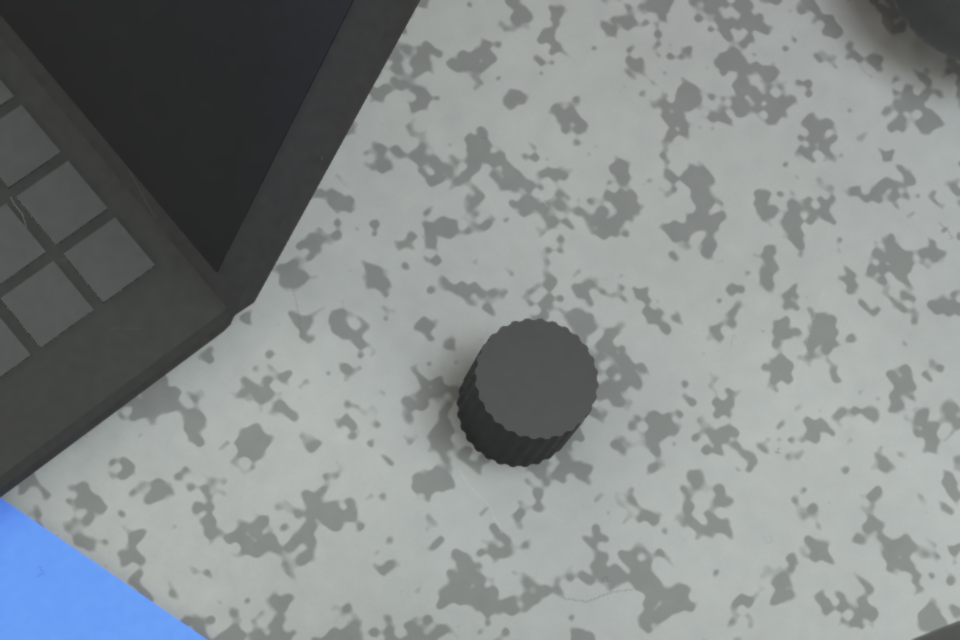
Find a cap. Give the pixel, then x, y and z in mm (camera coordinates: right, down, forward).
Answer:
[527,392], at (12, 18, 520)

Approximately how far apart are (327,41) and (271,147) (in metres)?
0.045

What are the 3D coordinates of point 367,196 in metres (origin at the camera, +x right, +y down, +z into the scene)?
(-0.030, -0.033, 0.559)

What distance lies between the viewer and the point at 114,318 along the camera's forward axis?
52.3 cm

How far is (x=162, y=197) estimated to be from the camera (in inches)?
20.56

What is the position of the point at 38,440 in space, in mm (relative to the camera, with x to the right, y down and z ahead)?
(-106, 29, 511)

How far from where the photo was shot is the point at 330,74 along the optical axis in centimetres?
44.1

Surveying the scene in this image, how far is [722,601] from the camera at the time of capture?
541 millimetres

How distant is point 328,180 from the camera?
0.559 m

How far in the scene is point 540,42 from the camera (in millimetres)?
582

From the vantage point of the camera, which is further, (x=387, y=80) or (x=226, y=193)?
(x=387, y=80)

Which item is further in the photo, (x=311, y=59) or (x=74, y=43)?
(x=74, y=43)

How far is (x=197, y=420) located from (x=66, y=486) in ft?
0.119

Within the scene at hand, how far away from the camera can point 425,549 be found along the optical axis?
1.747 ft

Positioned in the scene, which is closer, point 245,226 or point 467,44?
point 245,226

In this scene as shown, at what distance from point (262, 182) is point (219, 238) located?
33 millimetres

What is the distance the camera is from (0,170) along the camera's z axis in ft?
1.736

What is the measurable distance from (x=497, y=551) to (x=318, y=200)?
10.3 centimetres
